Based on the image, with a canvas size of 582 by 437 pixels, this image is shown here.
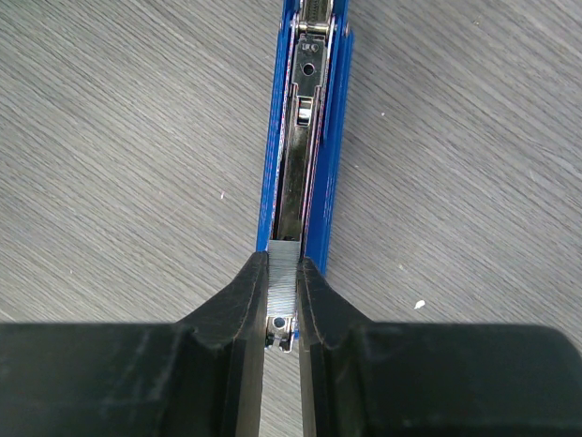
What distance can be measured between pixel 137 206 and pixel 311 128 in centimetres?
10.5

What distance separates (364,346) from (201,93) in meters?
0.161

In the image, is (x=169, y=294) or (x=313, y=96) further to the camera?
(x=169, y=294)

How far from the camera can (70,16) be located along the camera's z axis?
17.0 centimetres

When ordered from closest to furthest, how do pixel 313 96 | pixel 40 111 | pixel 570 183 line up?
pixel 313 96, pixel 570 183, pixel 40 111

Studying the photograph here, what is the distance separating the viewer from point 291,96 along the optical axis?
5.53 inches

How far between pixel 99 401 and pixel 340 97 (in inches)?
5.73

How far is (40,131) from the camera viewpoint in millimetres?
187

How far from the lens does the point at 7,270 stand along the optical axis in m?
0.212

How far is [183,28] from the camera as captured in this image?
0.543ft

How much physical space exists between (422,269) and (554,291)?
6.4cm

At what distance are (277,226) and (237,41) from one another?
0.087 meters

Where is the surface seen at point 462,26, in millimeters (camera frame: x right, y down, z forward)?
(71, -80, 152)

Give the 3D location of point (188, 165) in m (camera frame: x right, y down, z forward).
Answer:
(-0.051, -0.026, 0.182)

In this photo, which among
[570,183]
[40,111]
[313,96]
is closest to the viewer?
[313,96]

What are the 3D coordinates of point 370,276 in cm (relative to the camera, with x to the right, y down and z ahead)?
(4.0, 2.9, 18.5)

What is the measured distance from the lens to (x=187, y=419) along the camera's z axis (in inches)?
1.77

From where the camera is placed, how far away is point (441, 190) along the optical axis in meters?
0.170

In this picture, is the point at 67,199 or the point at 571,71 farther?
the point at 67,199

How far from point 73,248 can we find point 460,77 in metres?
0.214

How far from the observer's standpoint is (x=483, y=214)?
0.171m

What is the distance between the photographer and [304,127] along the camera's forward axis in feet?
0.465

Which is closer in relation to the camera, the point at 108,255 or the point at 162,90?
the point at 162,90
